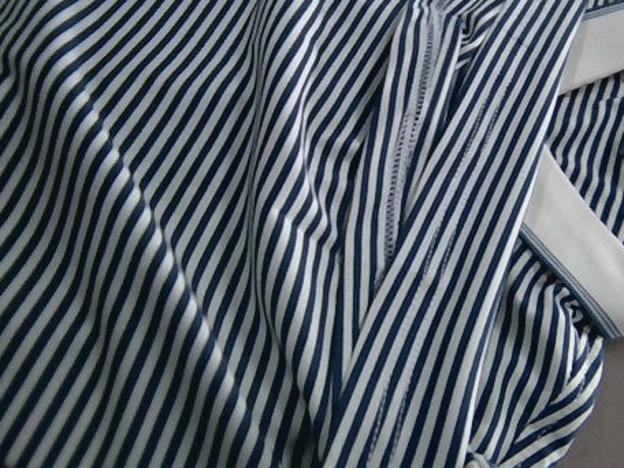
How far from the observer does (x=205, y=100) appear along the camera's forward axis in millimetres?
251

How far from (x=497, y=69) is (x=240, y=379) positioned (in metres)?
0.18

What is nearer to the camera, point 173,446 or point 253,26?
point 173,446

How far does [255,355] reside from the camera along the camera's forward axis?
21.3 cm

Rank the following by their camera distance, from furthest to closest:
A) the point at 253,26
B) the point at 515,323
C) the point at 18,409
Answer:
the point at 253,26
the point at 515,323
the point at 18,409

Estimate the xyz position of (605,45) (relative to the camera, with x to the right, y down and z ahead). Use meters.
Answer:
(0.150, -0.097, 0.314)

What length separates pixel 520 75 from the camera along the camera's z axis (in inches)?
11.39

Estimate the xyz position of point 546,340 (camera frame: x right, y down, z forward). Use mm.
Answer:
(87, 39, 231)

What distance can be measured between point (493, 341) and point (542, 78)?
13.1 cm

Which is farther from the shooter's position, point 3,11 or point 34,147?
point 3,11

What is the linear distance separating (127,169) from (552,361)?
168mm

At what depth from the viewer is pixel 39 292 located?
0.20 metres

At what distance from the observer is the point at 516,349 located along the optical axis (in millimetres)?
233

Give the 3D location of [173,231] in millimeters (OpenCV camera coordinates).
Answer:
(-48, -1, 224)

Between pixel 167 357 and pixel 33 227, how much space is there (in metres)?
0.06

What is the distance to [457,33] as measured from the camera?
11.37 inches

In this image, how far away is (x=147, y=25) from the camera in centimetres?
26.0

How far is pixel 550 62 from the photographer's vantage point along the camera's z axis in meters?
0.29

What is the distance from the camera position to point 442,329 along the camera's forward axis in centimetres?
21.9

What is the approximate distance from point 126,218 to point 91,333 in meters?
0.04

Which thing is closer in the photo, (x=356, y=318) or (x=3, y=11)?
(x=356, y=318)

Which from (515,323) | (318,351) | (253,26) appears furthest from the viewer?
(253,26)

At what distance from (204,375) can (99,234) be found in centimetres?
5.9
